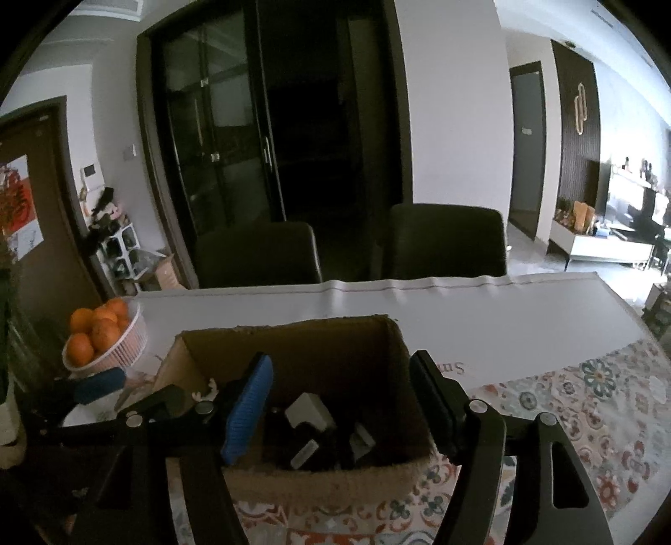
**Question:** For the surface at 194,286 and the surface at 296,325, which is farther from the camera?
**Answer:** Probably the surface at 194,286.

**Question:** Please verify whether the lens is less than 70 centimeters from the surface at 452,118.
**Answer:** no

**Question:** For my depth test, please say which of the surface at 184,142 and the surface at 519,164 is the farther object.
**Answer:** The surface at 519,164 lies farther out.

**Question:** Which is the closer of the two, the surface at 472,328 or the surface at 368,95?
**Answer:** The surface at 472,328 is the nearer one.

